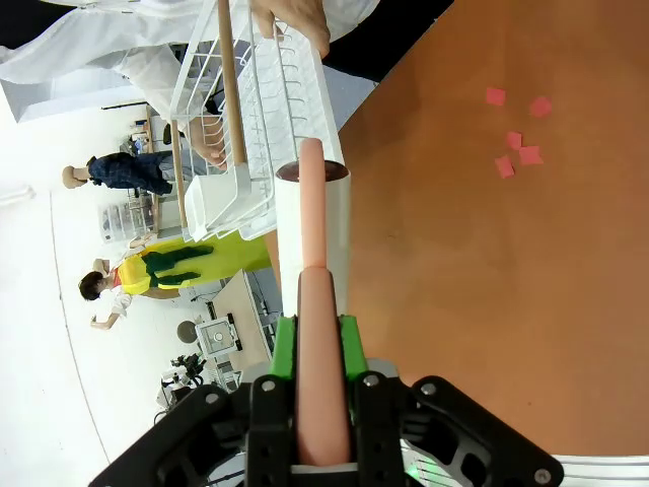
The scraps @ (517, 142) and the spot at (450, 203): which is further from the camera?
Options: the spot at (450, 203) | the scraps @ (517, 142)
the spot at (450, 203)
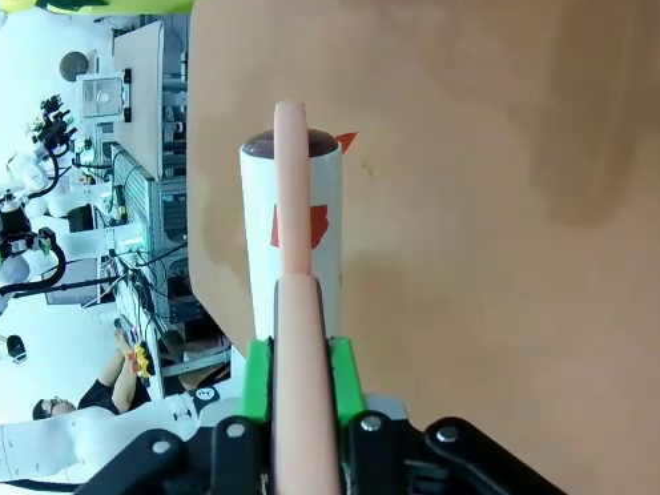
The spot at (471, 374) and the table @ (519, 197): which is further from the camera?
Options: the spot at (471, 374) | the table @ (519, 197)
the spot at (471, 374)
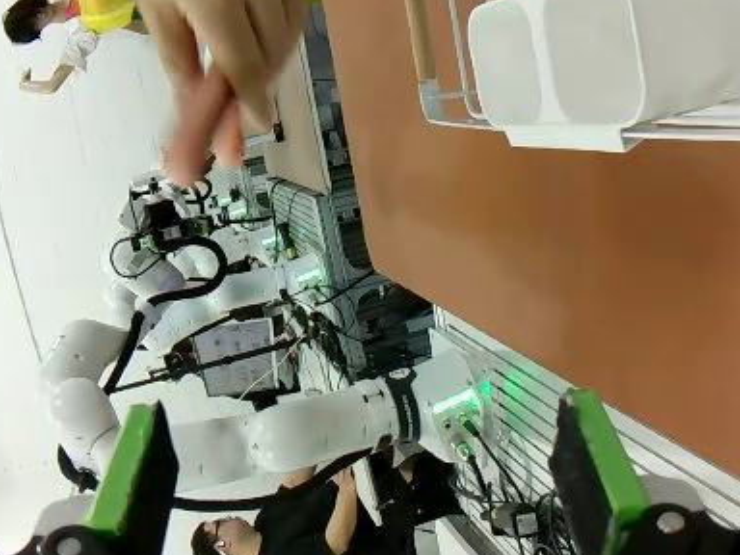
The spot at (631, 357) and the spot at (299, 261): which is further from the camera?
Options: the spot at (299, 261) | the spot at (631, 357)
the spot at (299, 261)
